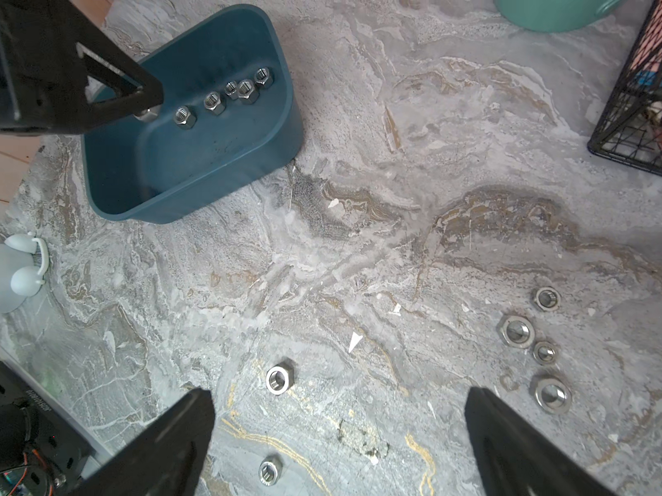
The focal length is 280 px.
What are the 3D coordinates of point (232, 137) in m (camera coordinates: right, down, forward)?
(-0.120, -0.128, 0.347)

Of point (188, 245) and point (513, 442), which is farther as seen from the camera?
point (188, 245)

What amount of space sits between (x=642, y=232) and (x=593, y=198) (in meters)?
0.043

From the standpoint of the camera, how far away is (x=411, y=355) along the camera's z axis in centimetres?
25.3

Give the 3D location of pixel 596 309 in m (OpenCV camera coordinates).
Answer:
(0.219, 0.047, 0.220)

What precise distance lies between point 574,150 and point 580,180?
0.090ft

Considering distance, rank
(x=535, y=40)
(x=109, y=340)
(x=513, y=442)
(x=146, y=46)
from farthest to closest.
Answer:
(x=146, y=46) → (x=109, y=340) → (x=535, y=40) → (x=513, y=442)

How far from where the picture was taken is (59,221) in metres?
0.408

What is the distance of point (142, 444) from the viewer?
0.232 feet

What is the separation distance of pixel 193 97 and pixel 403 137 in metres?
0.279

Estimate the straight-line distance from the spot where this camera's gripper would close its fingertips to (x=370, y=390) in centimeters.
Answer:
18.1

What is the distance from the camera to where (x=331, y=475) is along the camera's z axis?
0.839ft

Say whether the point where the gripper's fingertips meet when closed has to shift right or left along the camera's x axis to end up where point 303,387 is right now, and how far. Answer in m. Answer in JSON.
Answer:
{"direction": "left", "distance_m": 0.031}

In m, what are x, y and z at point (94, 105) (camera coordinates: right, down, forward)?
(-0.144, -0.081, 0.173)

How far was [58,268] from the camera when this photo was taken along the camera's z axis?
39.2 cm

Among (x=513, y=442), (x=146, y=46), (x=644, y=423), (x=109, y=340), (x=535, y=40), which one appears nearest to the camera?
(x=513, y=442)

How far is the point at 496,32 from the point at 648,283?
26.1cm

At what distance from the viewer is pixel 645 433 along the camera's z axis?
0.658 ft

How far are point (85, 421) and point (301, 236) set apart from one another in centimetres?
32.7

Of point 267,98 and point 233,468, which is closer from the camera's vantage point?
point 233,468

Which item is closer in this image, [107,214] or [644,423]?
[644,423]

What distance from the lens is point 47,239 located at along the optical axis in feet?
1.336

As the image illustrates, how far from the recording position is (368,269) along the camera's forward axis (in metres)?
0.277

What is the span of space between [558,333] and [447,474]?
0.144 metres

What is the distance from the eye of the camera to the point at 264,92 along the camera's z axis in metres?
0.347

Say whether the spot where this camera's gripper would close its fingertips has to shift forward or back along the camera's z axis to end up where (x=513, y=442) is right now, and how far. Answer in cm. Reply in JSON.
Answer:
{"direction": "back", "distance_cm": 2.6}

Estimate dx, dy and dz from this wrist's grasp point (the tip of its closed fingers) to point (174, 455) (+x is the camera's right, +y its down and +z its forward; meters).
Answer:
(-0.047, 0.003, -0.018)
